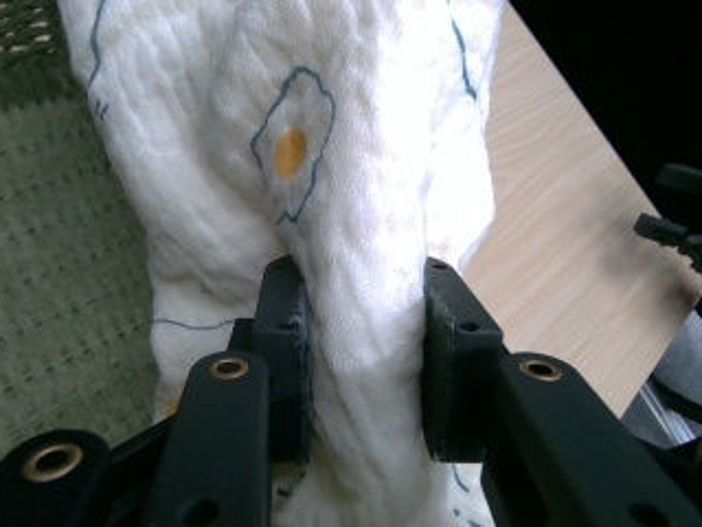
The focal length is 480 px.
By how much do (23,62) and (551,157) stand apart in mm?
506

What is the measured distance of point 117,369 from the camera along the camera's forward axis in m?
0.255

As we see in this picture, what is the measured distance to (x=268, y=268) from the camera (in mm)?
97

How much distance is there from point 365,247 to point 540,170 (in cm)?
49.7

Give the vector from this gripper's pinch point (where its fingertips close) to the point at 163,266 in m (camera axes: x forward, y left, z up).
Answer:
(0.003, 0.048, 0.007)

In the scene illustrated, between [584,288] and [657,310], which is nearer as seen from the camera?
[584,288]

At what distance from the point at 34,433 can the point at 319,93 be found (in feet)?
0.776

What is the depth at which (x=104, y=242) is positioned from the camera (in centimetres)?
27.3

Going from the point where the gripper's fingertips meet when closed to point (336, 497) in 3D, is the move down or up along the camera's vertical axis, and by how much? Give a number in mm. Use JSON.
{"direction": "down", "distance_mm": 39}

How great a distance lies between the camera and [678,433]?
150.6 cm

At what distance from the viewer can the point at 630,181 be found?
0.612m

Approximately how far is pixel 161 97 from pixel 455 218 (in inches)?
3.11

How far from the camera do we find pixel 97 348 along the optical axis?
253mm

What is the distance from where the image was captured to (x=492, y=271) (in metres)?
0.435

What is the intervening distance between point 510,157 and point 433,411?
0.471 m

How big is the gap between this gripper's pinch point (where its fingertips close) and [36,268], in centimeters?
22.1

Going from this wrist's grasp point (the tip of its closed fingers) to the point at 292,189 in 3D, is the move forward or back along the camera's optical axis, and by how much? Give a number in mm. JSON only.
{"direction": "back", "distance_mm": 21}

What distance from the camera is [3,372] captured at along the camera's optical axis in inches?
8.95

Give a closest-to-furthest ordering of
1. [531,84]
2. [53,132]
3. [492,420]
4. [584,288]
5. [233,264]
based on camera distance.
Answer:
[492,420] → [233,264] → [53,132] → [584,288] → [531,84]

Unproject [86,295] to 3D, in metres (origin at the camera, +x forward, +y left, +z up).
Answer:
(0.259, 0.150, -0.018)

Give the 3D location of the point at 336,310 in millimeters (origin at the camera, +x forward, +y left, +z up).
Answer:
(86, 3, -9)

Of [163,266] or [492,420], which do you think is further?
[163,266]

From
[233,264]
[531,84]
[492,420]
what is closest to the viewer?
[492,420]

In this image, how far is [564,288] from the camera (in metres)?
0.477

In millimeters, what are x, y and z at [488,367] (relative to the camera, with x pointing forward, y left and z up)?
(79, -22, -17)

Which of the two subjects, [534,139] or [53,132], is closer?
[53,132]

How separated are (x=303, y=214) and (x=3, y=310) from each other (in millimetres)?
229
